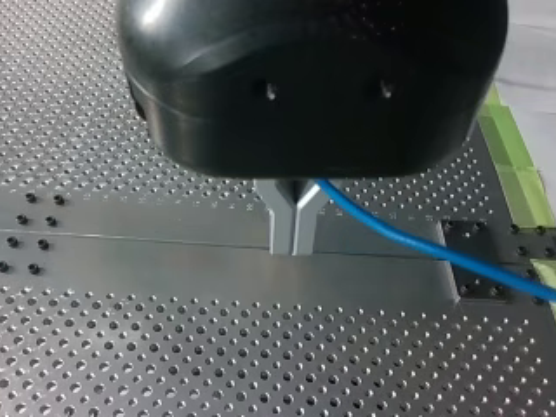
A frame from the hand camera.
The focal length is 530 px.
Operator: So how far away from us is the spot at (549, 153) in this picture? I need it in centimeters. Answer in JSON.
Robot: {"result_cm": 68.9}
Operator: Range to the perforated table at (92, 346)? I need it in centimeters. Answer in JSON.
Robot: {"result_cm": 45.8}
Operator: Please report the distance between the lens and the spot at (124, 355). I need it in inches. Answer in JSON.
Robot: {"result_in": 18.0}
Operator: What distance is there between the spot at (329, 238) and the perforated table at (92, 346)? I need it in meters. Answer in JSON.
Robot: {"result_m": 0.259}
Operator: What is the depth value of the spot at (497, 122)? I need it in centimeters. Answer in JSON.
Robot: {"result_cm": 71.8}
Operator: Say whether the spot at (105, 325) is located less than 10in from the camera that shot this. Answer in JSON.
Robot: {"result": false}
